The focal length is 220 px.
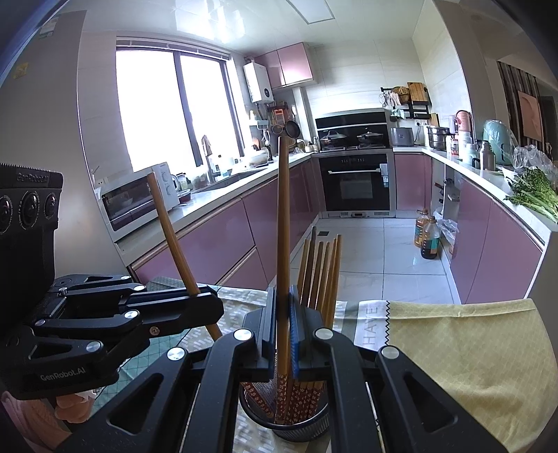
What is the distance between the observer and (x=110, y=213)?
0.659m

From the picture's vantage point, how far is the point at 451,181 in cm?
111.8

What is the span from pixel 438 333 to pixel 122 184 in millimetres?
1072

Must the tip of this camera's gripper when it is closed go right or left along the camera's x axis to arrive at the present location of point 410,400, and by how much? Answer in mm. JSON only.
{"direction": "right", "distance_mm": 37}

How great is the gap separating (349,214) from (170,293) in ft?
7.950

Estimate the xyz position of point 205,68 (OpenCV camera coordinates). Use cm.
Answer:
(-77.6, -178.8, 156.3)

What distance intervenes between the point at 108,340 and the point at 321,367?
86 mm

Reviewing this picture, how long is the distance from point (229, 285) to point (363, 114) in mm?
2317

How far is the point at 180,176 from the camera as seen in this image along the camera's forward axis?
1373 millimetres

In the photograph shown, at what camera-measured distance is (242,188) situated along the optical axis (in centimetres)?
115.6

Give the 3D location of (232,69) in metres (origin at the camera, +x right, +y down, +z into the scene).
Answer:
(-0.540, -1.915, 1.773)

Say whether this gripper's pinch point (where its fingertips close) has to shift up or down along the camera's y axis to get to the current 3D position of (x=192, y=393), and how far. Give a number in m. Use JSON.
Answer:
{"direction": "down", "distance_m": 0.020}

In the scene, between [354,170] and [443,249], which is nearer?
[443,249]

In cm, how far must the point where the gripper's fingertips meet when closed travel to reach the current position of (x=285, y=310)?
2.2

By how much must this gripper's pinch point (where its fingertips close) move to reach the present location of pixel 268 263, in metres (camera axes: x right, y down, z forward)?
(-0.082, 0.115, 1.300)

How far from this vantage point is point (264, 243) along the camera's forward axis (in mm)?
1385

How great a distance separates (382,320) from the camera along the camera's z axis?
0.283m

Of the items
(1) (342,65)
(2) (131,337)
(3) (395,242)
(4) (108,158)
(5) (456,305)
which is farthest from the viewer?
(1) (342,65)

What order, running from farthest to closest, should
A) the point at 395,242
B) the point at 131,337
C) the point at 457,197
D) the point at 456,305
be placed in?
the point at 395,242, the point at 457,197, the point at 456,305, the point at 131,337

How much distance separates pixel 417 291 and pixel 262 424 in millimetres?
1411

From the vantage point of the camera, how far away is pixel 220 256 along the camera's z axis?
3.294 ft

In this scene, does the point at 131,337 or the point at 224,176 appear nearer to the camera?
the point at 131,337

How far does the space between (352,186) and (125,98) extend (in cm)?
226.2

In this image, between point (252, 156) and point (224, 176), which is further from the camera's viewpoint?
point (252, 156)

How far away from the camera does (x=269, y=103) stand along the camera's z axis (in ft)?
7.591

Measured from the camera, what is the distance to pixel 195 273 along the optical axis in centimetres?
85.7

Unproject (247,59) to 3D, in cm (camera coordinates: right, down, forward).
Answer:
(-40.0, -220.7, 186.4)
